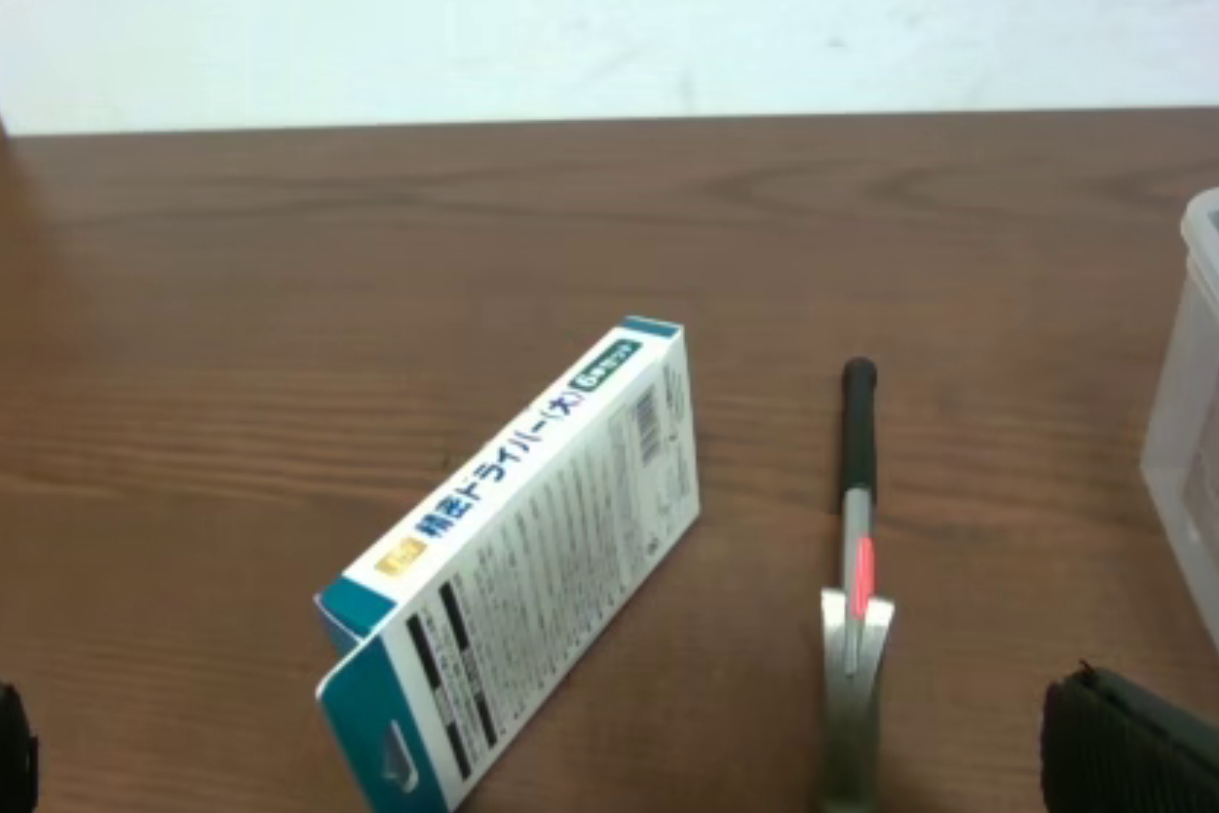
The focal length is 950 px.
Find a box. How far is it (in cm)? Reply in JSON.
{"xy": [469, 606], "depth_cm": 23.0}
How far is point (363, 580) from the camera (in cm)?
21.7
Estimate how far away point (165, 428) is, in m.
0.40
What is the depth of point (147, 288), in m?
0.49
